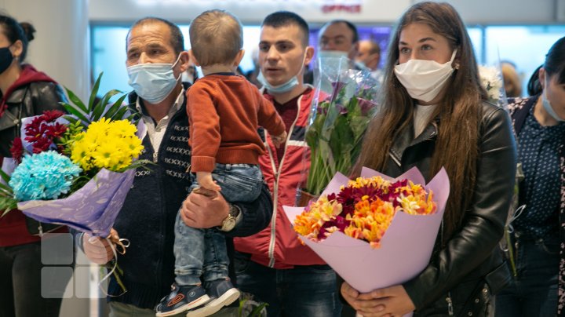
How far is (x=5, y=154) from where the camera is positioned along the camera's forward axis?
3.66 meters

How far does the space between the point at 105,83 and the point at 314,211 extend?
29.7ft

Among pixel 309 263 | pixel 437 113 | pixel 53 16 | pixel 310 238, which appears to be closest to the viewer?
pixel 310 238

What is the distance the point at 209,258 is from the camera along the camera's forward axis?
2.86 m

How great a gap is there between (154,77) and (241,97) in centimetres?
36

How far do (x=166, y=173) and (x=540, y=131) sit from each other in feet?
5.93

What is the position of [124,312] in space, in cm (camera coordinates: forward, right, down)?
(285, -60, 58)

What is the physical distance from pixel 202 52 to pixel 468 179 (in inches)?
44.4

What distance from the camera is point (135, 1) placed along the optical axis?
10.7 metres

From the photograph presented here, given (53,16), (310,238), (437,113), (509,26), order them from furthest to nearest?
(509,26), (53,16), (437,113), (310,238)

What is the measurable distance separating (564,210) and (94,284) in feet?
14.2

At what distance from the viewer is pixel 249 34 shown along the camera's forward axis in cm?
1080

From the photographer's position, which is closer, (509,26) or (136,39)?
(136,39)

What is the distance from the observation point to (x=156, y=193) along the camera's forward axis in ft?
9.32

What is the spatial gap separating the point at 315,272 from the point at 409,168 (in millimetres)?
888

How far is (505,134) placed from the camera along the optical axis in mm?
2588

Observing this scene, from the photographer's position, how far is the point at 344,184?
103 inches

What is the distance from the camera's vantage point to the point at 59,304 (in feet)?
11.8

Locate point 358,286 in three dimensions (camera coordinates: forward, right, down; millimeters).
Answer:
(2469, 248, 417)

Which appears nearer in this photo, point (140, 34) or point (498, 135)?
point (498, 135)

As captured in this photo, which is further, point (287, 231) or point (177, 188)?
point (287, 231)

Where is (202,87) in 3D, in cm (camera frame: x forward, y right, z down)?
(282, -30, -27)

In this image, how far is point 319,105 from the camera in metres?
3.29
